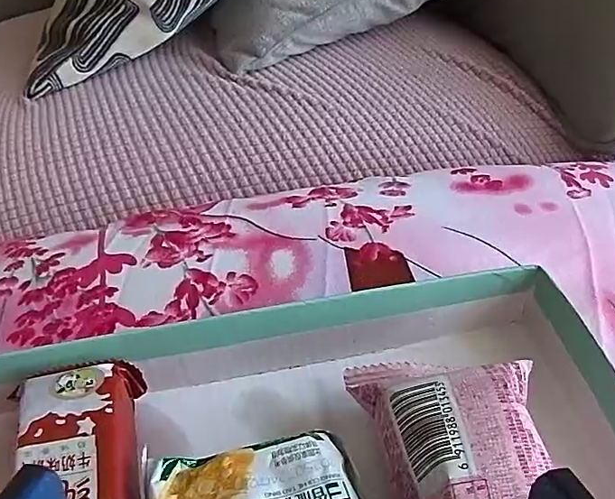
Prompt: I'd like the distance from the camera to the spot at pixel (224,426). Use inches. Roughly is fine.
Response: Approximately 7 inches

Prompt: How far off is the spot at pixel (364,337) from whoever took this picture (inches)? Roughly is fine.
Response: Approximately 8 inches

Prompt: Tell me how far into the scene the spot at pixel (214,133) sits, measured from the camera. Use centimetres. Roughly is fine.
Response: Approximately 34 centimetres

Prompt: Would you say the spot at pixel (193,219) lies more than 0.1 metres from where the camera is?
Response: Yes

